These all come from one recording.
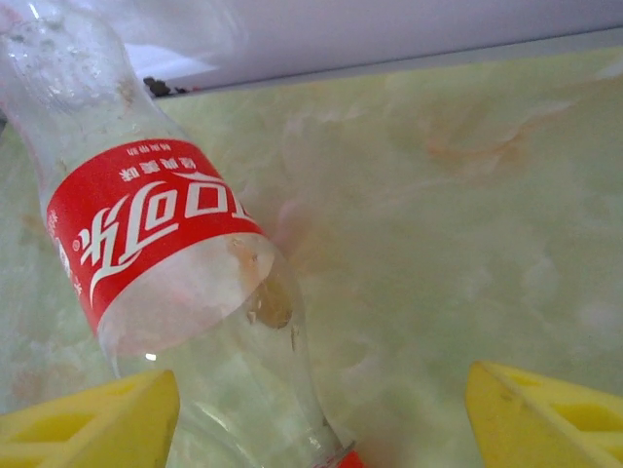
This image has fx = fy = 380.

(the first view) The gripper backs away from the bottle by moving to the right.
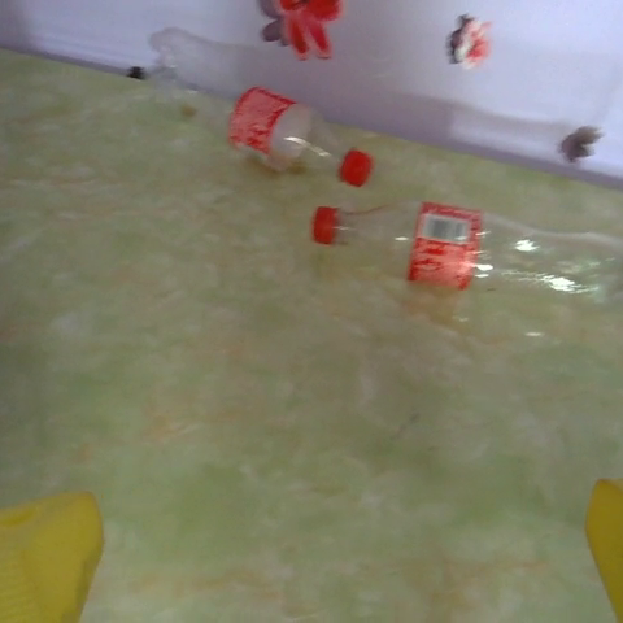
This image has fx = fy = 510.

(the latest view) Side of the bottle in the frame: right.
